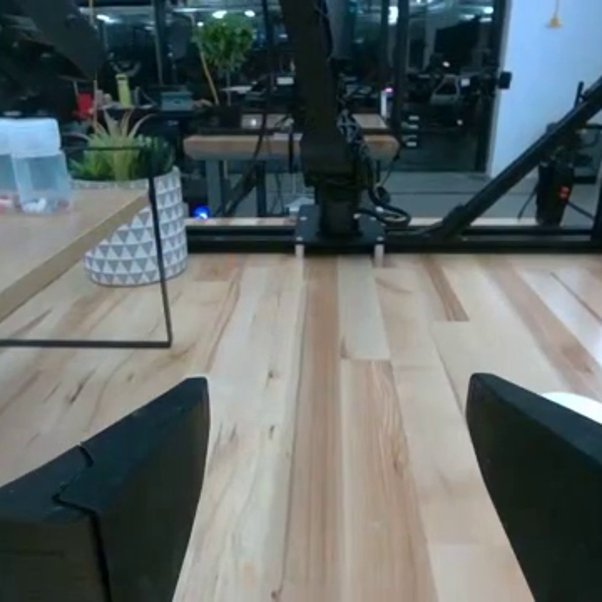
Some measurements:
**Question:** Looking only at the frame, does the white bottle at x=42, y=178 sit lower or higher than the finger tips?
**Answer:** higher

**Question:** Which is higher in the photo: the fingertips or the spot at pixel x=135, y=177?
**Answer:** the spot at pixel x=135, y=177

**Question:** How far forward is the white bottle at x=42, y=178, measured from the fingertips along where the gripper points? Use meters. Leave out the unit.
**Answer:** 0.280

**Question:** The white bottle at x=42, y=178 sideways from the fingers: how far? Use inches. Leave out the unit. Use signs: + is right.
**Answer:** -7.1

